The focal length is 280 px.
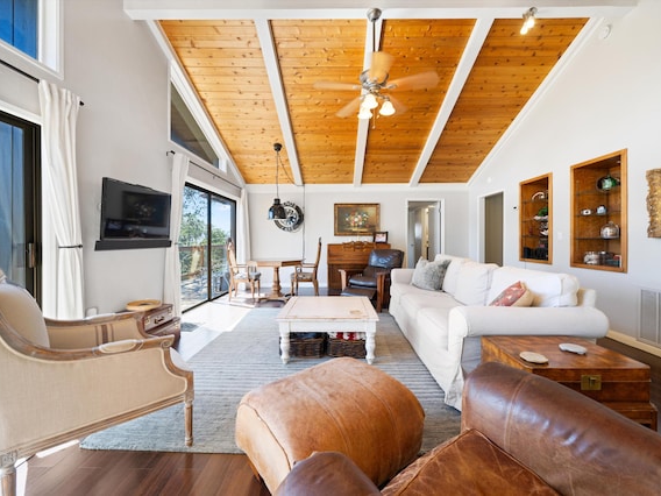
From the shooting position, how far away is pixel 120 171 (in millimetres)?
2745

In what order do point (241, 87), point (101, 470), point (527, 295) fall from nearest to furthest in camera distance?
1. point (101, 470)
2. point (527, 295)
3. point (241, 87)

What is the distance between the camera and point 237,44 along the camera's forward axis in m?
3.34

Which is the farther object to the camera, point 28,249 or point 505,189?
point 505,189

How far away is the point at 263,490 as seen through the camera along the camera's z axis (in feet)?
4.18

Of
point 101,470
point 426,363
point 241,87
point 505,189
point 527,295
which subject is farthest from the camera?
point 505,189

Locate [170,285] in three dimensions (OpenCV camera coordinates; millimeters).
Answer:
(-1928, 459, 3353)

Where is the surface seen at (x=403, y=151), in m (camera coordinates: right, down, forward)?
(1.34, -1.76, 5.05)

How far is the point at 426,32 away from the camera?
311cm

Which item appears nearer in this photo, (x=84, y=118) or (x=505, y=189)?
(x=84, y=118)

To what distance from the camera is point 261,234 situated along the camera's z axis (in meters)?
6.39

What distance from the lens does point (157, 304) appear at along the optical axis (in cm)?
270

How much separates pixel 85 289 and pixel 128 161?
132cm

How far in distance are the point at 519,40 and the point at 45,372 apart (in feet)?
16.5

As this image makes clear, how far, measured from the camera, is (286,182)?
6.14 meters

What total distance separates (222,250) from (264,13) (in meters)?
3.80

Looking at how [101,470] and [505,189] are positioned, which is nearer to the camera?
[101,470]

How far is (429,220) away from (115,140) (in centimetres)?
654

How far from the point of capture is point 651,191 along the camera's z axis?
267 cm

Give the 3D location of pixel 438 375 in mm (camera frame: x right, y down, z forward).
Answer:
(805, 951, 2039)

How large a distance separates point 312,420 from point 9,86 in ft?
9.07

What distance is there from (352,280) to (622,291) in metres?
3.21

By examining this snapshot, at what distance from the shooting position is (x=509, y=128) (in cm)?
453
